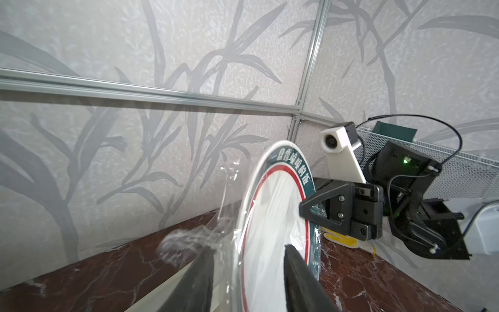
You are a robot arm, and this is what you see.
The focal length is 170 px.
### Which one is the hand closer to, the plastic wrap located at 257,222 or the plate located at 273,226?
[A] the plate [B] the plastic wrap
[B] the plastic wrap

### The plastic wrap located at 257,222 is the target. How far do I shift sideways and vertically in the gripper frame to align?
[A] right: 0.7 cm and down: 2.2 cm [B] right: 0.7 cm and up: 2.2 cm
[A] right: 0.7 cm and down: 2.2 cm

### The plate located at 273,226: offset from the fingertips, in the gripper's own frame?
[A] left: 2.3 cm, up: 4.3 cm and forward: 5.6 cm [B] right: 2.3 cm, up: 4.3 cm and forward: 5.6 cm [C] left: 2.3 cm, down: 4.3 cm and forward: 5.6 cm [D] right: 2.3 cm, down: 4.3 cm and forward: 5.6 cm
[D] right: 2.3 cm, down: 4.3 cm and forward: 5.6 cm

